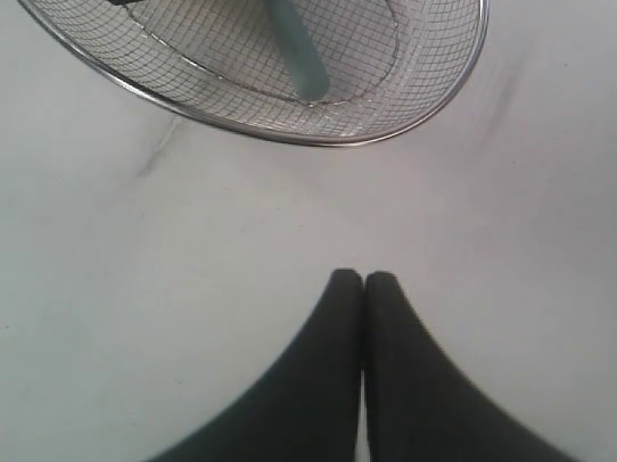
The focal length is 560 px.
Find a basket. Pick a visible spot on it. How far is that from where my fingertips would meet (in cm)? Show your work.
Where the fingertips would meet: at (370, 323), depth ~ 12.0 cm
Basket: at (482, 19), depth ~ 34.5 cm
Forward = object depth - fingertip depth = 34.5 - 12.0 = 22.5 cm
Right of the fingertips ~ 7.1 cm
Down from the fingertips ~ -12.3 cm
Distance = sqrt(forward**2 + right**2 + down**2) = sqrt(22.5**2 + 7.1**2 + (-12.3)**2) = 26.6 cm
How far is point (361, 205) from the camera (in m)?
0.378
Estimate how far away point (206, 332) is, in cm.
34.9
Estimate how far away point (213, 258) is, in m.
0.360
